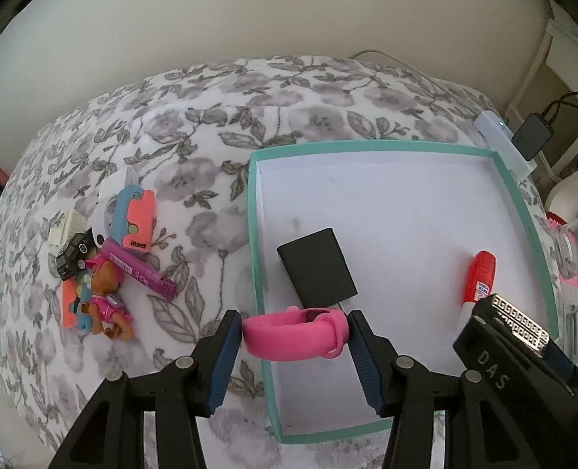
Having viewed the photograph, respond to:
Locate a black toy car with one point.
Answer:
(73,255)

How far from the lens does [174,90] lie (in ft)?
1.090

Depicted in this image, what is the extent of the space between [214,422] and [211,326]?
81mm

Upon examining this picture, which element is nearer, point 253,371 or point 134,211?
point 253,371

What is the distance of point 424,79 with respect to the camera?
31.9 cm

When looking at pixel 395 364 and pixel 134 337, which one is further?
pixel 134 337

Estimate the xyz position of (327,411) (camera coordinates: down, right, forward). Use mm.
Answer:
(129, 28, 144)

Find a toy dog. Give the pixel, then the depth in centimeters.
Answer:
[107,302], 16.7 centimeters

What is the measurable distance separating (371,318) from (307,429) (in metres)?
0.100

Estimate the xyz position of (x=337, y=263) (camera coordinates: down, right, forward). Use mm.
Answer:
(19, 33, 162)

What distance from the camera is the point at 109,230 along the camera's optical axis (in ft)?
0.592

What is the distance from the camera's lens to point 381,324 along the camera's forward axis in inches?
6.62

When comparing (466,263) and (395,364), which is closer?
(395,364)

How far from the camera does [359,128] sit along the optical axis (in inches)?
10.10

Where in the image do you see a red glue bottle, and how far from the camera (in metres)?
(479, 277), 0.158 metres

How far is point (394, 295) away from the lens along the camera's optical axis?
0.580 ft

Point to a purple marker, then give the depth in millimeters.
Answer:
(141, 275), 175 millimeters

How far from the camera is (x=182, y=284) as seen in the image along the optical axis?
0.635 feet

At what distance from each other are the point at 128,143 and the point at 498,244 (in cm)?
47.4

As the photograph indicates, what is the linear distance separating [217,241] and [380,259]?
13.9 cm

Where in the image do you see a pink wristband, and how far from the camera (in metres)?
(292, 336), 0.095 metres

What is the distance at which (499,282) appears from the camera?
172 millimetres

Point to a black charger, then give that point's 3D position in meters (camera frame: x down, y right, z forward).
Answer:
(316,273), at (0.025, 0.018, 0.160)
